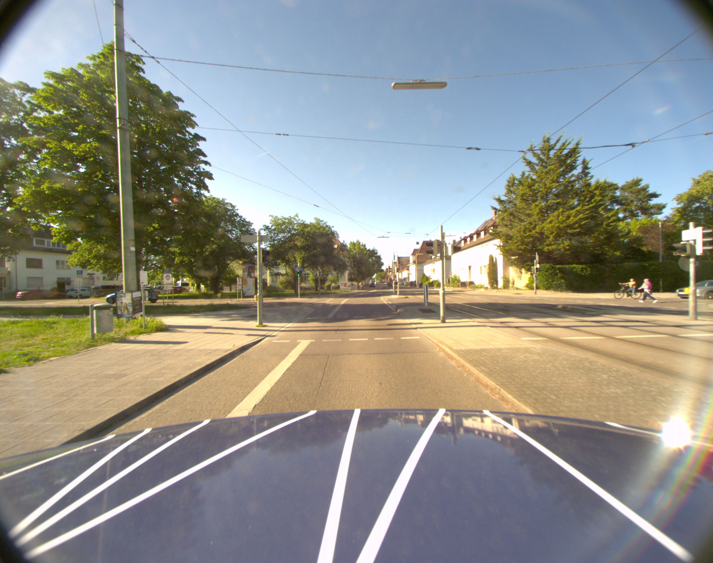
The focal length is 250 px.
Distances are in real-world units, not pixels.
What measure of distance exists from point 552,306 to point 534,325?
20.3 feet

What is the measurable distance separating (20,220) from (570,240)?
4573 centimetres

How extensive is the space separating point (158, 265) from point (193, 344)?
3178cm

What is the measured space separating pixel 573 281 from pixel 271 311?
29.1m

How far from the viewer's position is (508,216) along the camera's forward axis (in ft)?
98.6

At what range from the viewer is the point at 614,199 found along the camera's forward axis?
43.1 meters

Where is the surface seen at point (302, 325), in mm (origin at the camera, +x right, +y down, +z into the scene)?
(-2255, 1659, 10111)

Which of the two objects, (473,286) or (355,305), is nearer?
(355,305)

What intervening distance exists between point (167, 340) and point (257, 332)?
8.10 feet

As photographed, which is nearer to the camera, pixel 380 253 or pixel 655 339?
pixel 655 339

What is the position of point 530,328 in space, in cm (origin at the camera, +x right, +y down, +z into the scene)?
(567, 145, 822)

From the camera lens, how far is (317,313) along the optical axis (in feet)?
44.3

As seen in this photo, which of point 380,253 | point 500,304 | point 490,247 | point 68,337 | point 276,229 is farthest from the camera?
point 380,253

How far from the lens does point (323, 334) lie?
8.10m

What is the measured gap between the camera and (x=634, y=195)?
41653 mm

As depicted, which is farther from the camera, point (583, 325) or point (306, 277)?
point (306, 277)

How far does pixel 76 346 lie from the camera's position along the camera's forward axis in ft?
20.3

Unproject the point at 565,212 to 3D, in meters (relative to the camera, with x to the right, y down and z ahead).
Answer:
(20.87, -7.25, 25.20)

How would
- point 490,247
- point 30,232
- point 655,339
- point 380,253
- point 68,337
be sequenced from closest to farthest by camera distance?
point 655,339 < point 68,337 < point 30,232 < point 490,247 < point 380,253

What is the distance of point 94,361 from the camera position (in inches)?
211

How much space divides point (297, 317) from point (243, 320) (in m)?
2.38

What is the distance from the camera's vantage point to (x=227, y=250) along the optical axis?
1127 inches

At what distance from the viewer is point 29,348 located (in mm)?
6423
